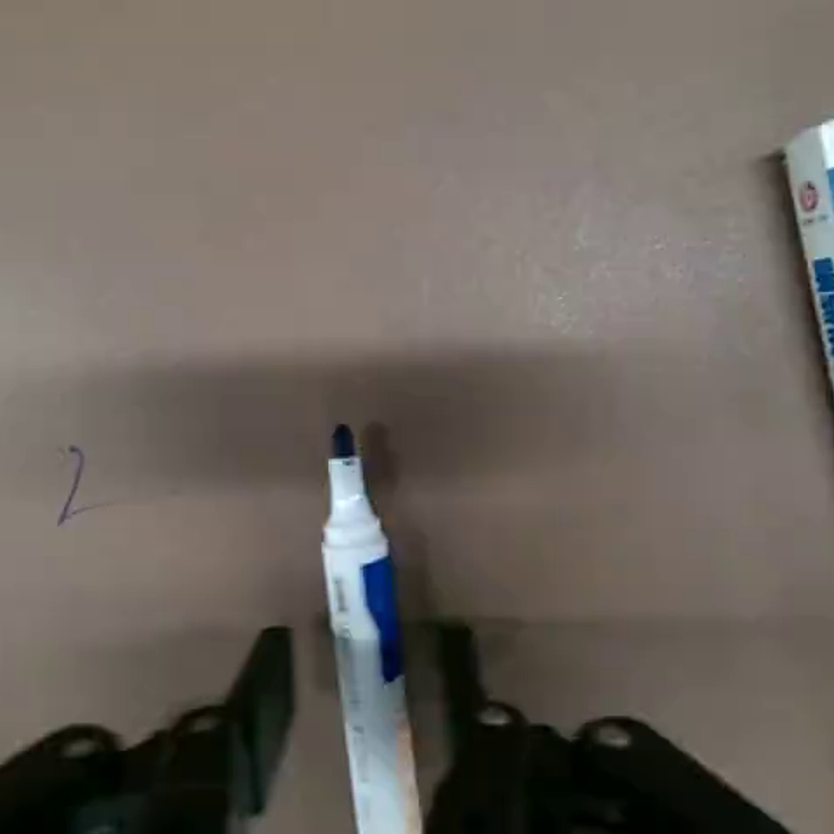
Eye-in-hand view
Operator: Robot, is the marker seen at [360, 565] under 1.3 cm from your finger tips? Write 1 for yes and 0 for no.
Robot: 0
